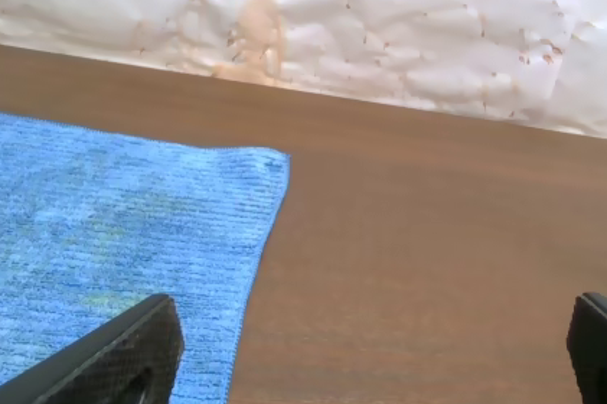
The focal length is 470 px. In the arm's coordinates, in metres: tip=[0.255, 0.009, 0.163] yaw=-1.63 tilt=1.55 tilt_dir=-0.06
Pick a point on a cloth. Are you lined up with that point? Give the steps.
Cloth: pixel (77, 220)
Spot straight below the gripper: below the picture
Gap right in the picture: about -0.198 m
Gap up in the picture: about 0.196 m
Picture right, in the arm's axes = (cos(yaw), sin(yaw)) = (cos(-1.63), sin(-1.63)) = (-0.059, -0.998)
Picture up, in the arm's axes = (-sin(yaw), cos(yaw)) = (0.998, -0.059)
Move = gap right * picture right + gap up * picture up = -0.198 * (-0.059, -0.998) + 0.196 * (0.998, -0.059) = (0.207, 0.186) m
Target = tip + move = (0.255, 0.009) + (0.207, 0.186) = (0.462, 0.195) m
Distance to move = sqrt(0.207^2 + 0.186^2) = 0.278 m
Lined up (within 0.02 m)? 0.278 >= 0.02, so no
